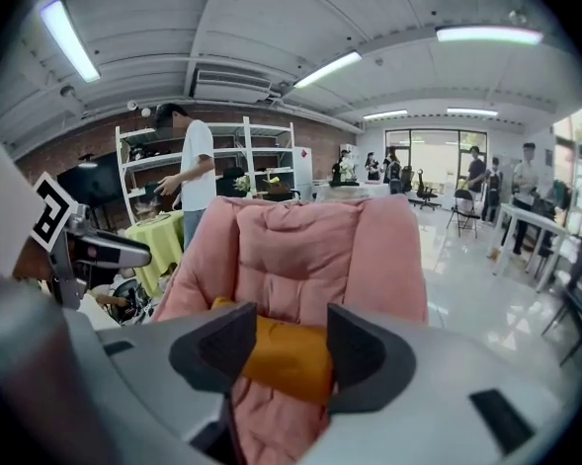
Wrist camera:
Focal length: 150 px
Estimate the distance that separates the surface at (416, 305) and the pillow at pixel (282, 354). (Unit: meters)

0.275 meters

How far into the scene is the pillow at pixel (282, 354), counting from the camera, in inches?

10.3 inches

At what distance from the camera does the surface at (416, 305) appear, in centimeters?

20.3 centimeters

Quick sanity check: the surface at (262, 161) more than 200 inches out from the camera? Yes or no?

no

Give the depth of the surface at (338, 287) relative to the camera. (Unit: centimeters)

36.9 centimeters

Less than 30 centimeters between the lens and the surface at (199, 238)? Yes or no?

no

